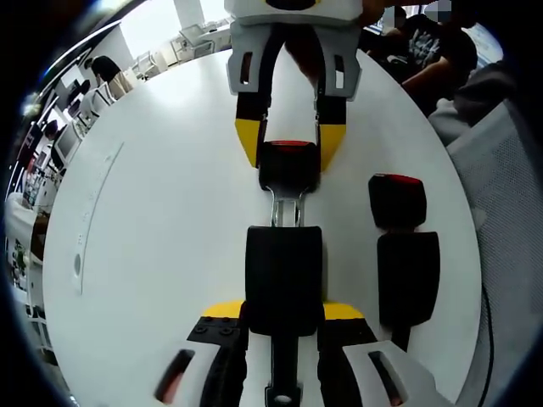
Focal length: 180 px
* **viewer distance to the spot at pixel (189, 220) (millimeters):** 151
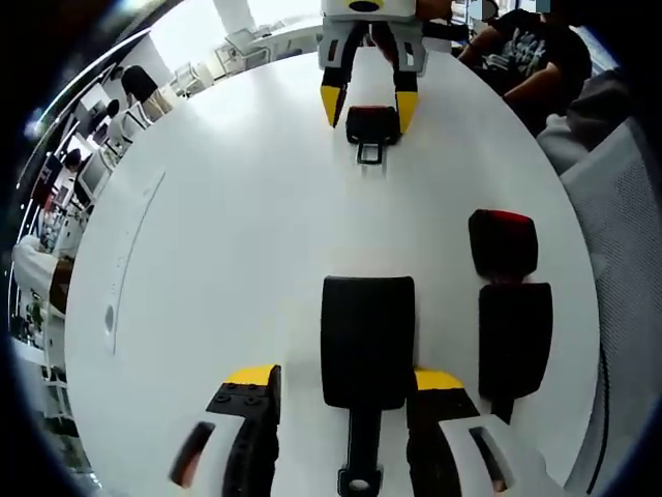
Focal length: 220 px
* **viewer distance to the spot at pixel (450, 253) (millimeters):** 138
